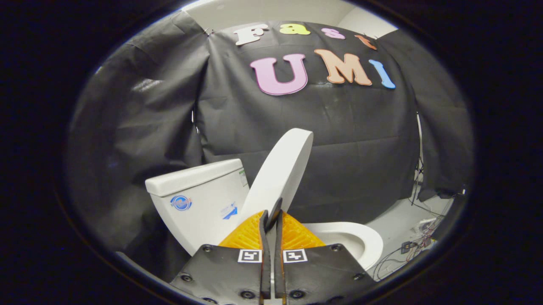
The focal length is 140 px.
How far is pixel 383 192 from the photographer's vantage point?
0.614 meters

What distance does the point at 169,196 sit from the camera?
0.636ft

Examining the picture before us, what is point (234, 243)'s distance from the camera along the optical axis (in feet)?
0.258

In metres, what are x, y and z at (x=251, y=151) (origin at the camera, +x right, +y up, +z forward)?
(-0.109, 0.038, 0.643)

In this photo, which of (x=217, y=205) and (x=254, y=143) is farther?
(x=254, y=143)

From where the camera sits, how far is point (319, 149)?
24.15 inches

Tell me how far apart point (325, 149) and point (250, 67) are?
65.6 centimetres

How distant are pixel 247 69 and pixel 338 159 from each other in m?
0.739

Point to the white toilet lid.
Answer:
(279, 169)

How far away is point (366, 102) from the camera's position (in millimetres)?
576

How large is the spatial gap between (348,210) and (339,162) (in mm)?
319

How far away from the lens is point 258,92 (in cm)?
62.7

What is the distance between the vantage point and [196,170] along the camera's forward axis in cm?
27.0

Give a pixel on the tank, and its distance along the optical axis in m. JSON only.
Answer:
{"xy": [199, 199], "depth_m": 0.256}

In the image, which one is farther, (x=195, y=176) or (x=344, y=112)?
(x=344, y=112)

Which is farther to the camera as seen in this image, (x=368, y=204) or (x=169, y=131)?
(x=368, y=204)

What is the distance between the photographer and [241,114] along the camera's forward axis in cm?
64.1

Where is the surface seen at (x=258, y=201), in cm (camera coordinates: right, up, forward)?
(-1.7, -5.1, 13.7)

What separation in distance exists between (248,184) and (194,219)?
42.7 centimetres
